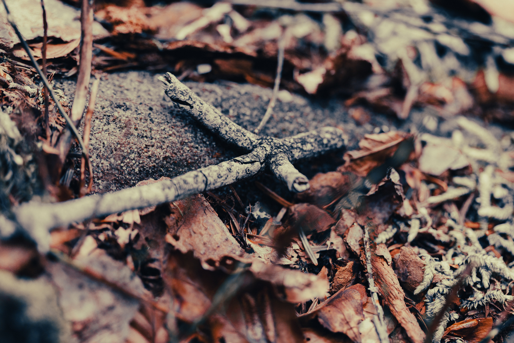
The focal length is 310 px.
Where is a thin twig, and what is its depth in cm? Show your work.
Pixel: (87, 136)
Endpoints: (81, 195), (95, 78)
Span in the image = √((95 − 81)² + (195 − 78)²) = 118 px
Actual span ≈ 5.3 cm
Depth = focal length × actual span ÷ span in the image = 310 × 5.3 ÷ 118 = 13.9 cm
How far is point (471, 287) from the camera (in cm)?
16.2
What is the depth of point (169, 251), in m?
0.130
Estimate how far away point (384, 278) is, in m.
0.154
